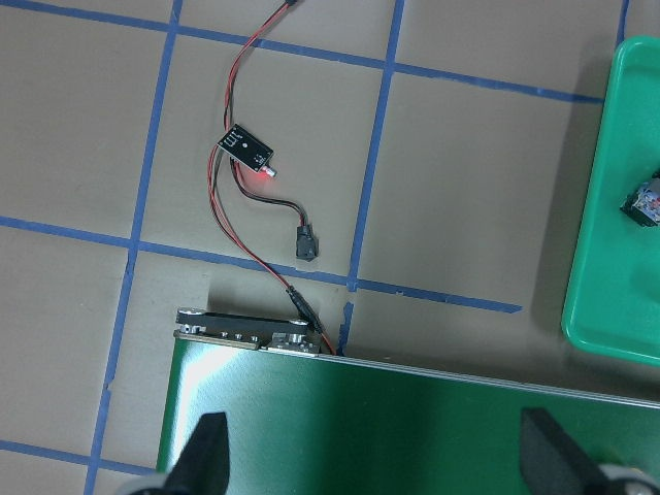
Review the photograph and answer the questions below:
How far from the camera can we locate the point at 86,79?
0.525 metres

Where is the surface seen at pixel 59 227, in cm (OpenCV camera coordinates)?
(-29.9, -2.4, 52.1)

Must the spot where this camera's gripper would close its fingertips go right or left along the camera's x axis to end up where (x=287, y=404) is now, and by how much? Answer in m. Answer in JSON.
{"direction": "left", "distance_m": 0.055}

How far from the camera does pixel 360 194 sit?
52.3 centimetres

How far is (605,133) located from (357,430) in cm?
39.5

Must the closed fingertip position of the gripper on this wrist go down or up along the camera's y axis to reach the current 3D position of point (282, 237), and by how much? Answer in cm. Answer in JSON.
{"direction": "up", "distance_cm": 7.0}

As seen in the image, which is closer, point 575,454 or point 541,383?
point 575,454

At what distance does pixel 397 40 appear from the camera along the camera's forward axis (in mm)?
527

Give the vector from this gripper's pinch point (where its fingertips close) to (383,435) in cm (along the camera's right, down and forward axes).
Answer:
(3.4, 11.4, 28.0)

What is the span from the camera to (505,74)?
526 mm

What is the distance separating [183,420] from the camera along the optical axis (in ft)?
1.450

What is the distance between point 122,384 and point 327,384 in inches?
9.29

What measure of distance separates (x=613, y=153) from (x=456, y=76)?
0.190m

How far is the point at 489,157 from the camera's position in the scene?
524 millimetres

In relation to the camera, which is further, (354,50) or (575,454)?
(354,50)

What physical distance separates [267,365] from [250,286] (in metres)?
0.106

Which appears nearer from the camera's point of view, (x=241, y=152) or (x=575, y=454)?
(x=575, y=454)

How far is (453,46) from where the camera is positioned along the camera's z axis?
527 millimetres

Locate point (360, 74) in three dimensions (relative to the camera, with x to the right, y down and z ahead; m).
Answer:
(0.030, -0.192, 0.526)

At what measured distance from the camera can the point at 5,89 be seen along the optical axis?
525mm

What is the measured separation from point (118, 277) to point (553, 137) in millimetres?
499

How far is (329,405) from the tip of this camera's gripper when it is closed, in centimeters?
29.5

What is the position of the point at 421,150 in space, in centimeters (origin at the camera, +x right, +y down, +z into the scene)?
(9.7, -10.9, 52.4)

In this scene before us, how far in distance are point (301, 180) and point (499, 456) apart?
1.101 feet

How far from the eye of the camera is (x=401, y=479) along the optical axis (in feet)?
1.441
